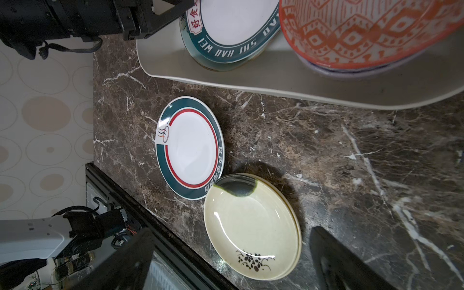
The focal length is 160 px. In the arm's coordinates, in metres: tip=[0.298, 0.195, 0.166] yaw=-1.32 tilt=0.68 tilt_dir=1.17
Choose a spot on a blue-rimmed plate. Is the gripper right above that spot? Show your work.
Blue-rimmed plate: pixel (231, 27)
Going straight down, the gripper lands at: (290, 174)
Error right in the picture ≈ -0.076 m
Error up in the picture ≈ 0.191 m
Picture right, in the arm's axes = (cos(yaw), sin(yaw)) = (cos(-1.32), sin(-1.32)) = (0.248, -0.969)
Picture up, in the arm's axes = (-sin(yaw), cos(yaw)) = (0.969, 0.248)
Move = error right × picture right + error up × picture up = -0.076 × (0.248, -0.969) + 0.191 × (0.969, 0.248) = (0.166, 0.121) m
Goal = tip + move = (0.298, 0.195) + (0.166, 0.121) = (0.464, 0.316) m
Distance to move = √(0.166² + 0.121²) = 0.205 m
Lined up (within 0.02 m)? 0.205 ≥ 0.02, so no
